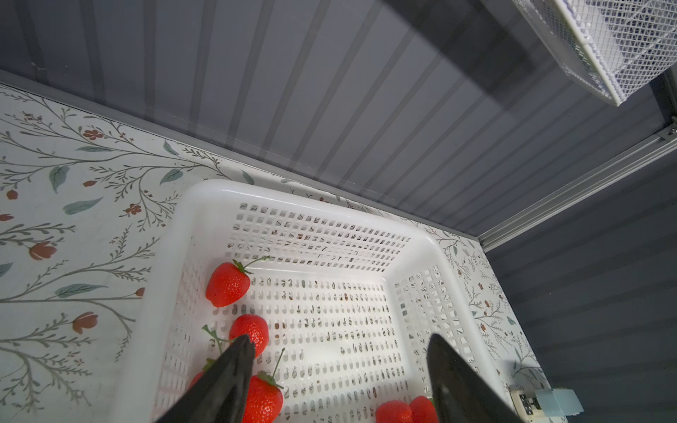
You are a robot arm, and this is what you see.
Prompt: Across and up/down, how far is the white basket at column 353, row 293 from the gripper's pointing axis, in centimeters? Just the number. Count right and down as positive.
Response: (2.4, 18.0)

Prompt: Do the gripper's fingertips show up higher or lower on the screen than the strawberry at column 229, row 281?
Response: lower

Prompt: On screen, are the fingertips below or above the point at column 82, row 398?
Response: above

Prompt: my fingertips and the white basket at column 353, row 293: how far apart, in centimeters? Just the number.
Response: 27.6

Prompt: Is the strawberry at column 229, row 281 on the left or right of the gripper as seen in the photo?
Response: left

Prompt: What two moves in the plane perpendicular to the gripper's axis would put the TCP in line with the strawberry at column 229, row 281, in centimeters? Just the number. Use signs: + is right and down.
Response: (-11.3, 8.4)

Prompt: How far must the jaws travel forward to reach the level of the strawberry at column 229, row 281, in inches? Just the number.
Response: 5.0

